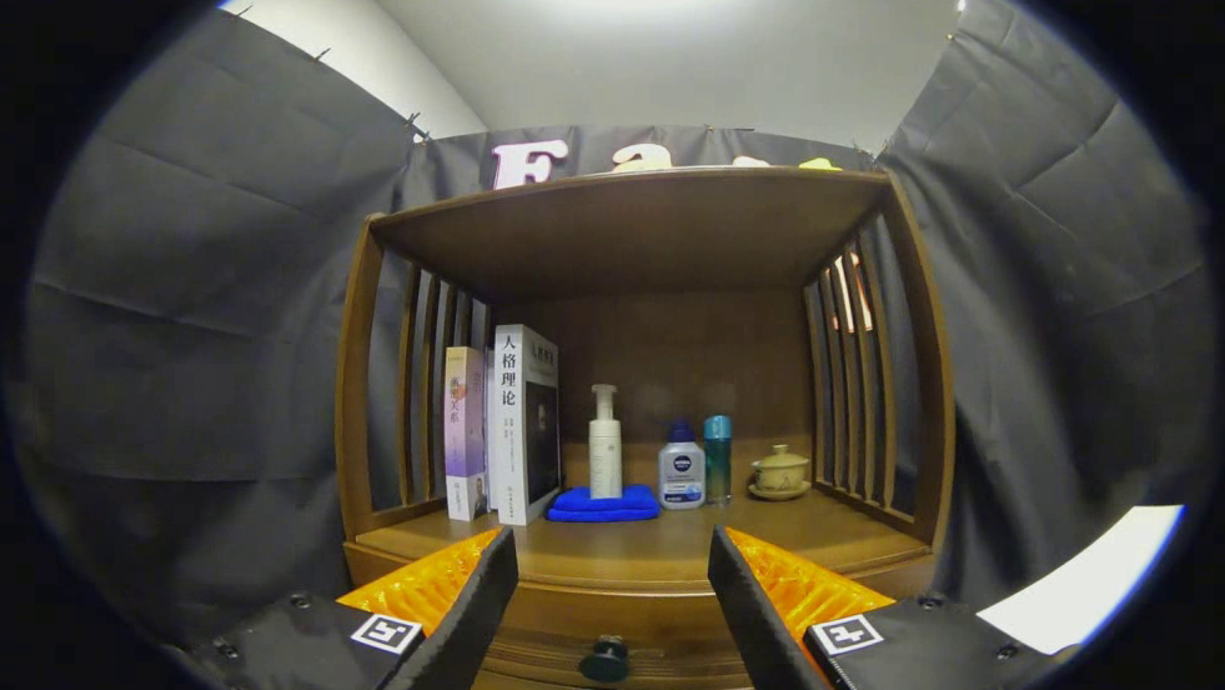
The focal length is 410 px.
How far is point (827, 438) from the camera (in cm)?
56.6
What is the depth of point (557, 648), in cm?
27.9
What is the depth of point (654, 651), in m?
0.265
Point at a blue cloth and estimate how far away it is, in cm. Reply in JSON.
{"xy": [578, 508], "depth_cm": 46.8}
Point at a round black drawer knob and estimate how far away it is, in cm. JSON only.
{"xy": [606, 668], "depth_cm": 24.0}
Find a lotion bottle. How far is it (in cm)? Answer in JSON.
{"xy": [606, 426], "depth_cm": 54.1}
